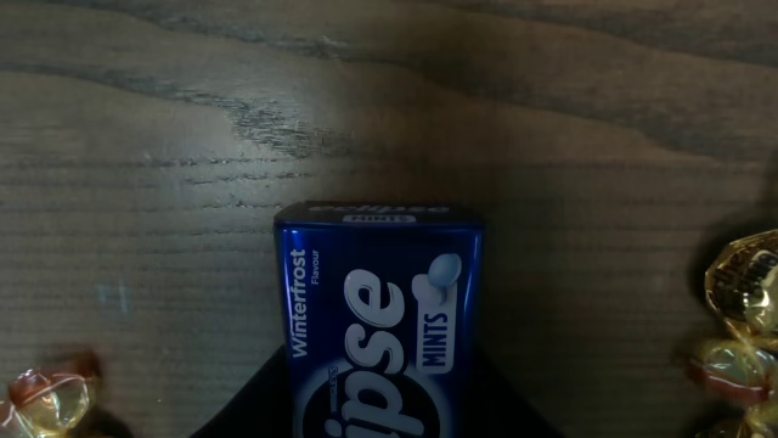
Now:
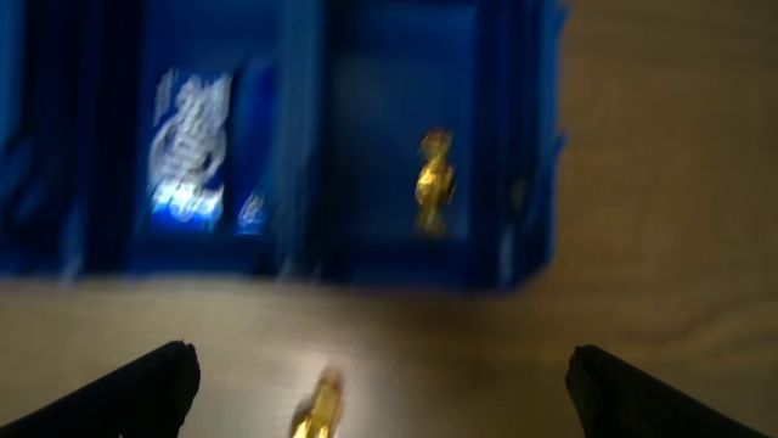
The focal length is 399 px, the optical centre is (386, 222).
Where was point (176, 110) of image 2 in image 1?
out of view
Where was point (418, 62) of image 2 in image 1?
out of view
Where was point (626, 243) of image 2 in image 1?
out of view
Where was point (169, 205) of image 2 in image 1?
out of view
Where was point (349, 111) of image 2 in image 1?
out of view
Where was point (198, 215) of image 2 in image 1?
out of view
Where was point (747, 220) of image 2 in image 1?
out of view
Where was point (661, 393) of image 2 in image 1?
on the gripper
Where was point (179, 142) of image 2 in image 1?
out of view
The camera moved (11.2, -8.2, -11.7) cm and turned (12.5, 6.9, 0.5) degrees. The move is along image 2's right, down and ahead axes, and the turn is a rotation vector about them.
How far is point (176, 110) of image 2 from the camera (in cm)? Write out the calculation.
In image 1: out of view, so can't triangulate
Estimated depth: about 18.9 cm
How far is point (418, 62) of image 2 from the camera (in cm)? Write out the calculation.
In image 1: out of view, so can't triangulate
Estimated depth: about 22.9 cm
